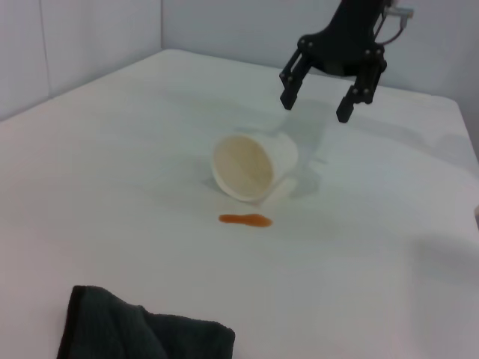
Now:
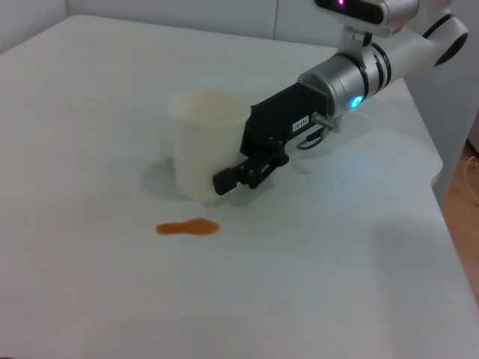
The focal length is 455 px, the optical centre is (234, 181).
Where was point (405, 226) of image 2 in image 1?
[441, 242]
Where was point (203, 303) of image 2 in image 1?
[251, 275]
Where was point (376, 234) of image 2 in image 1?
[412, 244]
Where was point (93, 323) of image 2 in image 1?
[164, 277]
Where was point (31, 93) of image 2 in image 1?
[128, 107]
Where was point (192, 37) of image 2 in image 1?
[266, 72]
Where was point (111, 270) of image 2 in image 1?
[181, 242]
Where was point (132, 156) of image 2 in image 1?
[205, 162]
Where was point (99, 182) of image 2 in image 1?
[176, 178]
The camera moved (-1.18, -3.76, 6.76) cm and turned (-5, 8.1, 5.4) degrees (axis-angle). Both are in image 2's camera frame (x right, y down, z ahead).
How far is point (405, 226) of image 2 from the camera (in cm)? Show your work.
Same point in image 1: (441, 242)
Lens distortion: small
With the camera's turn undone = (441, 242) rotated by (5, -8.1, -5.4) degrees = (369, 184)
Parallax in y = 184 - 226 = -42 px
Pixels from centre = 184 - 181 = 3 px
Depth = (focal length * move down - pixels from centre * move ahead) / parallax = (455 * (-3.76) - 3 * 6.76) / (-42) = (-1710.8 - 20.28) / (-42) = -1731.08 / (-42) = 41.2 cm
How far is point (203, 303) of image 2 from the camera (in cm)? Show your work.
Same point in image 1: (251, 275)
Lens distortion: small
With the camera's turn undone = (251, 275) rotated by (5, -8.1, -5.4) degrees = (194, 236)
Parallax in y = 236 - 303 = -67 px
Pixels from centre = 236 - 181 = 55 px
Depth = (focal length * move down - pixels from centre * move ahead) / parallax = (455 * (-3.76) - 55 * 6.76) / (-67) = (-1710.8 - 371.8) / (-67) = -2082.6 / (-67) = 31.1 cm
